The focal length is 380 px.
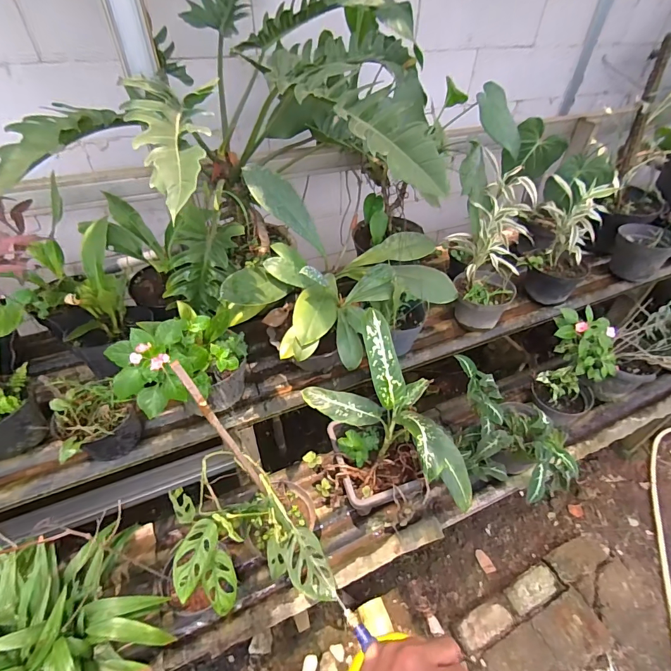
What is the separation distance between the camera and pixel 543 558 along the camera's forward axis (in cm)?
141.6

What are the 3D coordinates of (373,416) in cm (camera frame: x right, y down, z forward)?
(8.8, 18.6, 86.2)

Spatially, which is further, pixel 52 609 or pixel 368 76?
pixel 368 76

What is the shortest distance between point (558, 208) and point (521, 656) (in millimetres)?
1440

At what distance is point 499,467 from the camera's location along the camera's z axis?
0.98 m

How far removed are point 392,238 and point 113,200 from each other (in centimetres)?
71.5

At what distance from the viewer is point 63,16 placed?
1094mm

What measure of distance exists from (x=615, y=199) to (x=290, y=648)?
2.00m

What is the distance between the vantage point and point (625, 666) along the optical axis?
3.793ft

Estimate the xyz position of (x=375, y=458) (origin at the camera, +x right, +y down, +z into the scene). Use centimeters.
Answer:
(11.2, 33.8, 102.5)

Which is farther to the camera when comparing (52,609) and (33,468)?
(33,468)

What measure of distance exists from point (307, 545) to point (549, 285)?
1.03 metres

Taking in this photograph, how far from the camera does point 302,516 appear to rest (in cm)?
93.8

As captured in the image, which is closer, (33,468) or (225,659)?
(33,468)

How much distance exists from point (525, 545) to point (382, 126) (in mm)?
1588

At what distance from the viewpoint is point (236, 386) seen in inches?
35.65

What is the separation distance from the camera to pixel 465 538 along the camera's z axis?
1463 mm

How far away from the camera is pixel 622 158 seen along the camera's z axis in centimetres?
134.8

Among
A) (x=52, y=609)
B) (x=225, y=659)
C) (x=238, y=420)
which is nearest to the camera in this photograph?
(x=52, y=609)

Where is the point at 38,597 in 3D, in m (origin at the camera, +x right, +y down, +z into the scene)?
(-0.516, 0.458, 0.677)

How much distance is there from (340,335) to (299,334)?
0.09 meters

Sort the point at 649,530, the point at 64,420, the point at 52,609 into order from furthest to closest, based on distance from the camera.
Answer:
1. the point at 649,530
2. the point at 64,420
3. the point at 52,609

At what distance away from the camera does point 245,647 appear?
123.4cm
